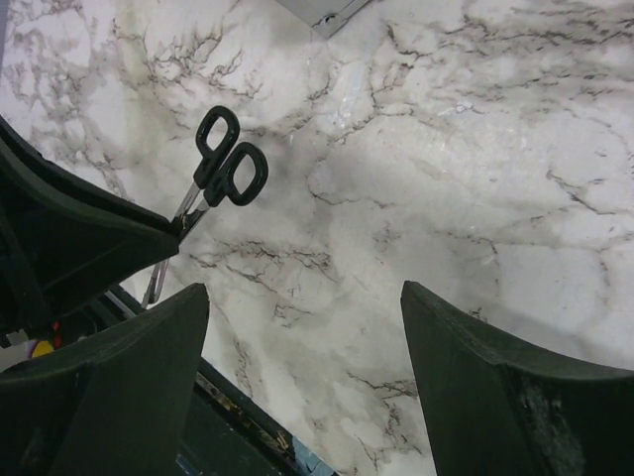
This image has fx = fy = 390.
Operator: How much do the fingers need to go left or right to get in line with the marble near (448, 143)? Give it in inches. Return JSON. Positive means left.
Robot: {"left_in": -2.7}
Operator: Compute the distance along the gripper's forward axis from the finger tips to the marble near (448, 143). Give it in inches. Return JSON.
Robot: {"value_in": 3.0}
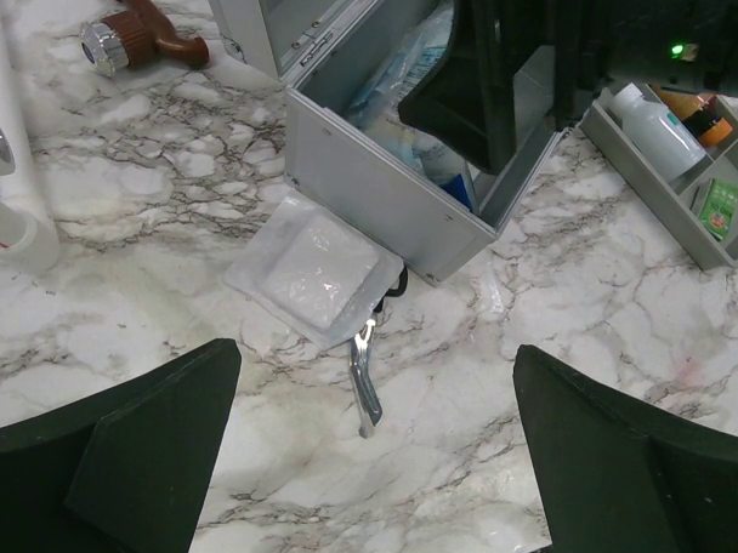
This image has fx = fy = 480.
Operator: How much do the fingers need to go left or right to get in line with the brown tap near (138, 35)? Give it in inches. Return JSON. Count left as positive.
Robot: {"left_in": 7.5}
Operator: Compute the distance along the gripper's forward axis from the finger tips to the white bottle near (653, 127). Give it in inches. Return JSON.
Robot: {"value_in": 13.0}
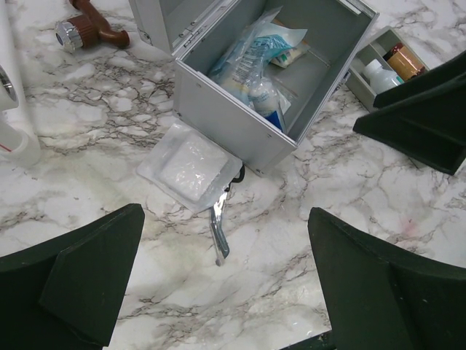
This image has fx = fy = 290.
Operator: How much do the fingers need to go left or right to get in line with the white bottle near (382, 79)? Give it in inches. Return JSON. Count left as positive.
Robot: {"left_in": -9.8}
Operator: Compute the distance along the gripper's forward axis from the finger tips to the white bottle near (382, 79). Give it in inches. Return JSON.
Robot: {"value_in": 13.5}
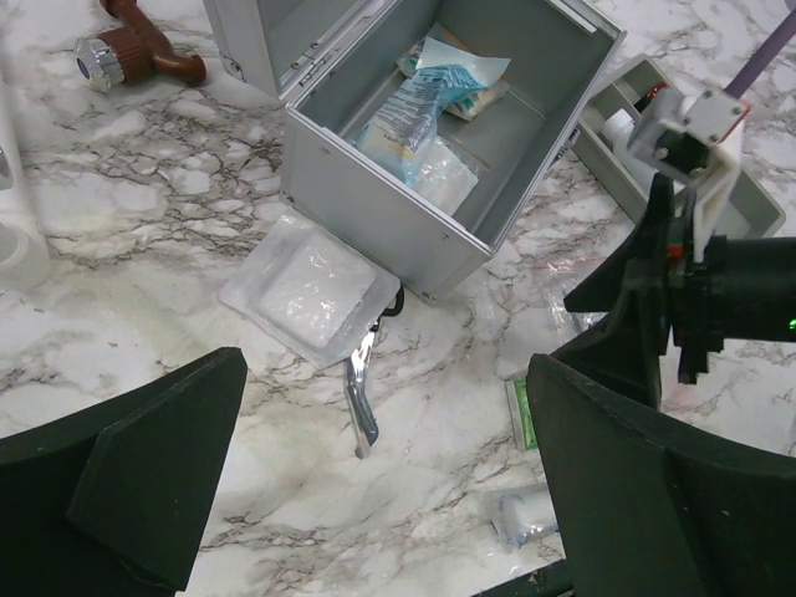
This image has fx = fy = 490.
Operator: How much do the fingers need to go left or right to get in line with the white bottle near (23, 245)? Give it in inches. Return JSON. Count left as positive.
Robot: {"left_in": 9.1}
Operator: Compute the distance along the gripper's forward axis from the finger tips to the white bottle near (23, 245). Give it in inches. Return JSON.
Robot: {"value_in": 5.6}
